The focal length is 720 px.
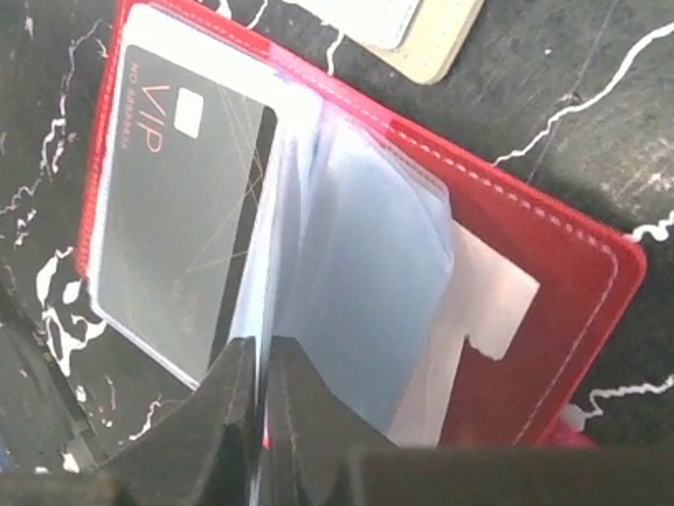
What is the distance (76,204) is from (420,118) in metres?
0.147

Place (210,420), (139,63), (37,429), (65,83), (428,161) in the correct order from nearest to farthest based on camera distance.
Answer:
(210,420), (428,161), (139,63), (65,83), (37,429)

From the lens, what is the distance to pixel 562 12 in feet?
0.448

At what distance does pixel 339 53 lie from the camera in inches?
6.65

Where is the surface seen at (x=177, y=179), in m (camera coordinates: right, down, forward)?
(-0.043, -0.020, 0.188)

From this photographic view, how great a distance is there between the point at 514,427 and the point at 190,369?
9.3cm

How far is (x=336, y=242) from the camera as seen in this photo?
16.1 cm

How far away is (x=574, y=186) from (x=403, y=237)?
35mm

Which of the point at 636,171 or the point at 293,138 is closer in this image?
the point at 636,171

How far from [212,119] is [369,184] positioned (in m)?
0.046

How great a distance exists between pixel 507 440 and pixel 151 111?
120mm

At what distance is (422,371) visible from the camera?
16.4 centimetres

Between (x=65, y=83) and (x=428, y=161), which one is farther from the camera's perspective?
(x=65, y=83)

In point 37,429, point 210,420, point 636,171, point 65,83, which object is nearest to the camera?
point 210,420

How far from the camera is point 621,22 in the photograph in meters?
0.131

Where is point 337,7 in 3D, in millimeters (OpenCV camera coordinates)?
(0, -52, 152)

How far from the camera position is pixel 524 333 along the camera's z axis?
0.150m

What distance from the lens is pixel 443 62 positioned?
14.7 cm

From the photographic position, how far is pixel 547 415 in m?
0.151

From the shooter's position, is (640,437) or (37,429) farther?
(37,429)

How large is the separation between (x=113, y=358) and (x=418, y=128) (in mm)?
156

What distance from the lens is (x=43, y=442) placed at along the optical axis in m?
0.315

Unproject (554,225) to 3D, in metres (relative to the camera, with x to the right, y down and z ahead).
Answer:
(0.041, -0.005, 0.142)
